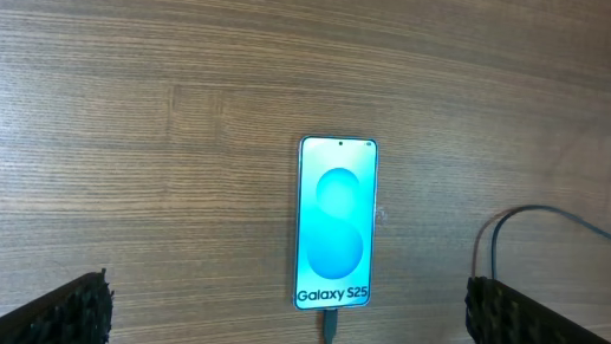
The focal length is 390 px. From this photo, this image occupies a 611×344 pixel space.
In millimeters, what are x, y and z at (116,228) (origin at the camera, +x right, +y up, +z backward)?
(-139, -42, -279)

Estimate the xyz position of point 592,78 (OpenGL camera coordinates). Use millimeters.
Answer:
(319, 104, -425)

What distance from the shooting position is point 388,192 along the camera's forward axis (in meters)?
0.350

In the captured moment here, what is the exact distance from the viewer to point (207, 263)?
0.302m

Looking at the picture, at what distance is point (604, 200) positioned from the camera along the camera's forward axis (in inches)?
17.40

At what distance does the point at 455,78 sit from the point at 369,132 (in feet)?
0.348

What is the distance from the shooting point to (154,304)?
29.1 centimetres

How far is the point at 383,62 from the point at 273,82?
103mm

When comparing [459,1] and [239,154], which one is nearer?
[239,154]

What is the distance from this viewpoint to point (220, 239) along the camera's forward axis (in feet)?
0.997

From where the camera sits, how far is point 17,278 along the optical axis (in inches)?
10.23

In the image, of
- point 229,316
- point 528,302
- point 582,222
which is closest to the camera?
point 528,302

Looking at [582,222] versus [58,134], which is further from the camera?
[582,222]

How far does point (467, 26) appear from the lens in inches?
14.45

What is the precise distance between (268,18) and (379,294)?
0.260m

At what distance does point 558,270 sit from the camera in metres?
0.425

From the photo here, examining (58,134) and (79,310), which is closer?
(79,310)

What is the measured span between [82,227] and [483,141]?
362mm

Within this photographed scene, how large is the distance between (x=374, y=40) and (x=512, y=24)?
0.160 metres

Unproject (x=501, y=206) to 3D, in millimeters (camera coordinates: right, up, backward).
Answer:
(199, -35, -394)

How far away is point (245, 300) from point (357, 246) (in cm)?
10.4

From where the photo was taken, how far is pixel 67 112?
263 mm

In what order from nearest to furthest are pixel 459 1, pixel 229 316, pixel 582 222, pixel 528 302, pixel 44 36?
pixel 528 302
pixel 44 36
pixel 229 316
pixel 459 1
pixel 582 222
